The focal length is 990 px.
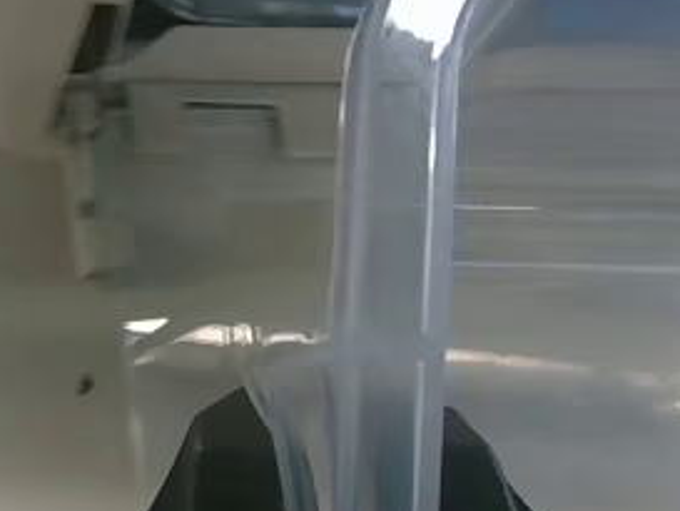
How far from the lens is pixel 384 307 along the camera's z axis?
0.079m

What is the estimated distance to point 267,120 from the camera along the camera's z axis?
0.514 ft

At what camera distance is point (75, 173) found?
0.150 metres

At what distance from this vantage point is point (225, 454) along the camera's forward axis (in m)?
0.073

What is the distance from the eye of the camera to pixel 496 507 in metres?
0.073

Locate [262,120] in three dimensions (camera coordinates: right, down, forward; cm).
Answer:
(-1.2, -2.1, 15.6)

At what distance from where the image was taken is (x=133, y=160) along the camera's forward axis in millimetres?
152

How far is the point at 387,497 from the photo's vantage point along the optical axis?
0.238ft

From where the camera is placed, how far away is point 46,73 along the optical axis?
0.144m

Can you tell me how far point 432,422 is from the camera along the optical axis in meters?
0.076

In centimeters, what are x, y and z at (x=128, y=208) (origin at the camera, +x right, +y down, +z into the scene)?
(-3.3, -0.7, 15.1)
